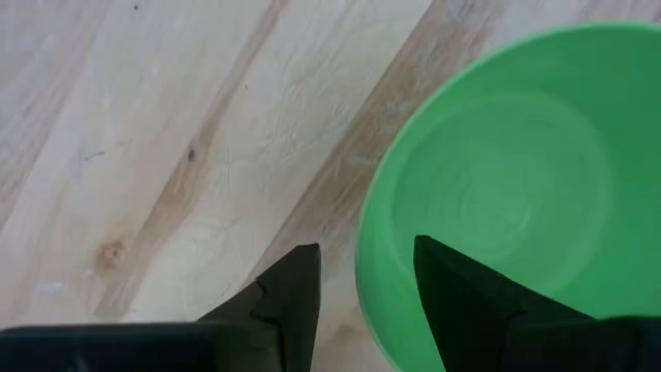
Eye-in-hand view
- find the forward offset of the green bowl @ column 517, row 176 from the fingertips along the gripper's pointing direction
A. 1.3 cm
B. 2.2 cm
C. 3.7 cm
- C.
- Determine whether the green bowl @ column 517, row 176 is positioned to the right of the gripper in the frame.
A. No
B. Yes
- B.
